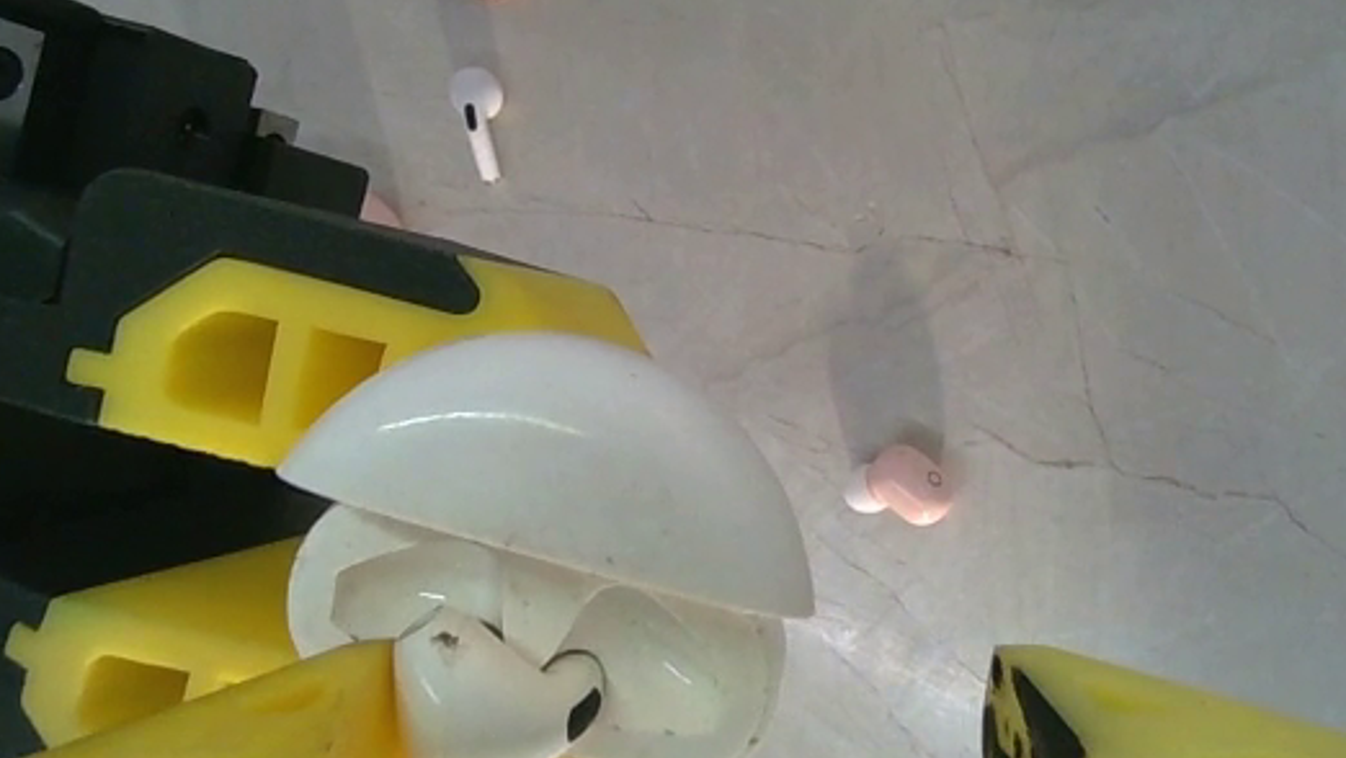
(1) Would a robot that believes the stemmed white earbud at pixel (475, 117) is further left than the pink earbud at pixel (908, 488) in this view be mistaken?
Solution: no
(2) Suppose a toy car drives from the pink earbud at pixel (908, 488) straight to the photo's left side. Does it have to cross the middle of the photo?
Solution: yes
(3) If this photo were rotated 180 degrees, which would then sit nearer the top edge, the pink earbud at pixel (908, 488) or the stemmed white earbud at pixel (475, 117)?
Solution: the pink earbud
